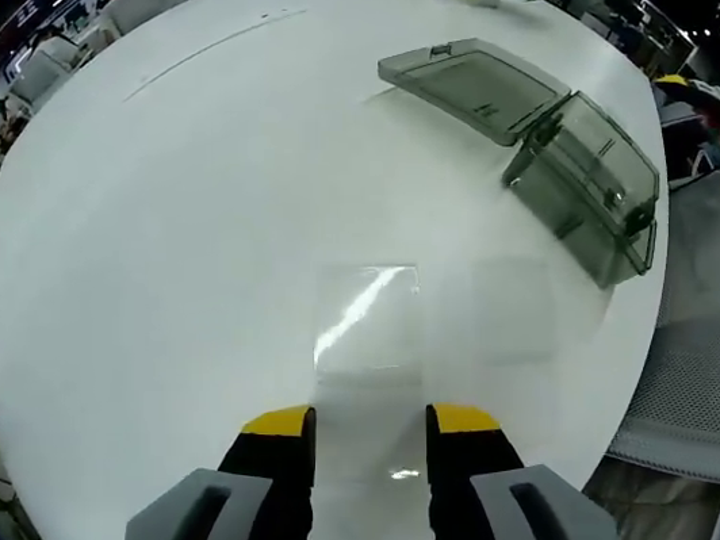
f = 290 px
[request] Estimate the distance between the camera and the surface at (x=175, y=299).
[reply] 0.135 meters
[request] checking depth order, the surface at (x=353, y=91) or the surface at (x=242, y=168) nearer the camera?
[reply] the surface at (x=242, y=168)
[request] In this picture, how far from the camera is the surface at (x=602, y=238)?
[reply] 0.125 meters
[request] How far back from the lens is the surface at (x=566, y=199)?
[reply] 0.134 meters
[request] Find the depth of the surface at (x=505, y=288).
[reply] 0.147 meters
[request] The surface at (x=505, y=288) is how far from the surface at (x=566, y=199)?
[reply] 0.068 meters
